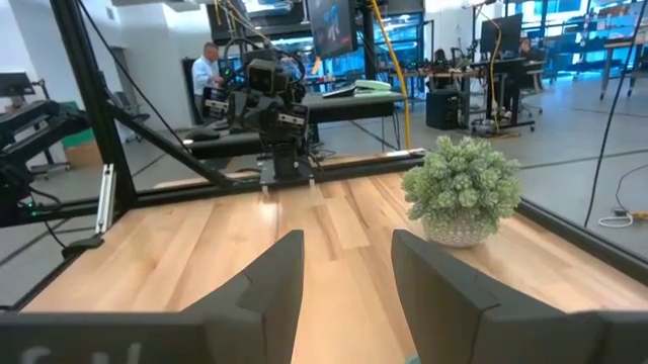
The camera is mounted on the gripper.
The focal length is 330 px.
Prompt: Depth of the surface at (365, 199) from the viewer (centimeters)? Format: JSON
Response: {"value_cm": 65.4}

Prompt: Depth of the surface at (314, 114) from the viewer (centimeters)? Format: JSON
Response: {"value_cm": 105.7}

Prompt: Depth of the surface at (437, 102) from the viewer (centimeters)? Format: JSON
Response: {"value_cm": 445.1}

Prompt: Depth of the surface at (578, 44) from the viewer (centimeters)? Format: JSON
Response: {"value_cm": 497.3}

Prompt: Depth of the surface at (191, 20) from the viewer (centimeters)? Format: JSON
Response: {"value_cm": 522.8}

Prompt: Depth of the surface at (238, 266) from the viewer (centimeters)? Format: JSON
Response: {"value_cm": 46.8}

